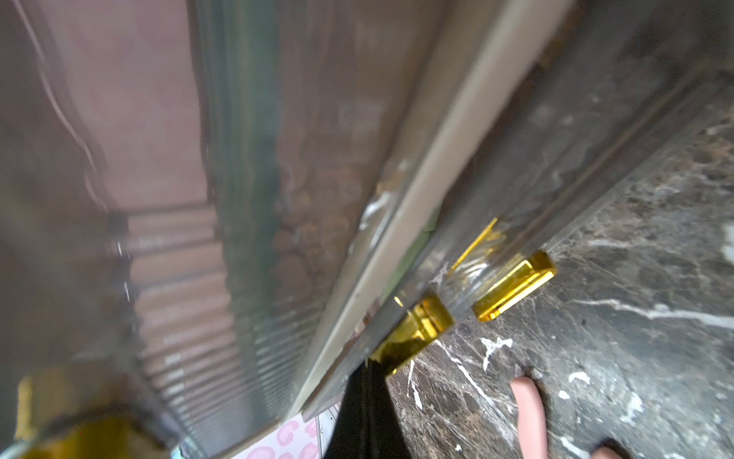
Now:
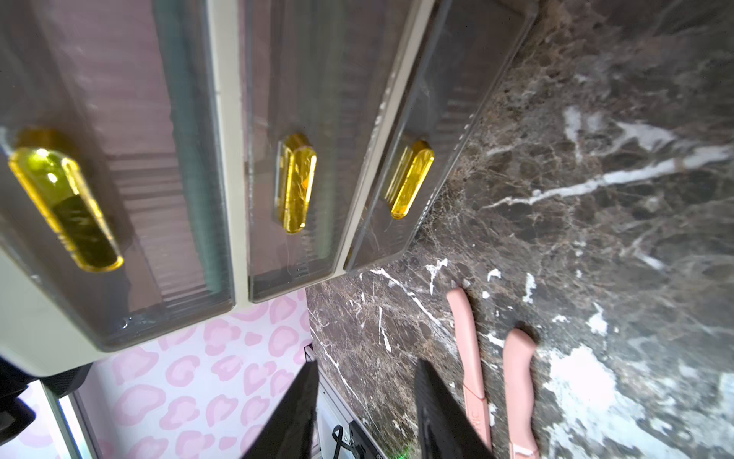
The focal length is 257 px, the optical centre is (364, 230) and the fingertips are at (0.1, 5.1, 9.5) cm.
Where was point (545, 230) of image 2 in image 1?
[669, 354]
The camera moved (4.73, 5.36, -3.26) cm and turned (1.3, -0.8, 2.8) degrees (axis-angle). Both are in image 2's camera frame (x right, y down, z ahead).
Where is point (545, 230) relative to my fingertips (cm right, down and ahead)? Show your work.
In image 1: (669, 354)
Lens distortion: small
Corrected for the turn = (669, 354) rotated by (-1.3, 0.8, -2.8) degrees = (687, 348)
Parallax in x = 687 − 545 = 142 px
Pixels from centre = 687 − 364 = 323 px
Depth = (focal length × move right − pixels from centre × move ahead) / parallax = (257 × 4.73 − 323 × (-3.26)) / 142 = (1215.61 − (-1052.98)) / 142 = 2268.59 / 142 = 16.0 cm
Right of the camera = (x − centre x) × depth / focal length = (545 − 364) × 16.0 / 257 = 11.3 cm
Down from the camera = (y − centre y) × depth / focal length = (230 − 230) × 16.0 / 257 = 0.0 cm
Offset = (right, down, depth) − fingertips = (11.3, 0.0, 16.0) − (0.1, 5.1, 9.5) = (11.2, -5.1, 6.5) cm
Between the fingers? no
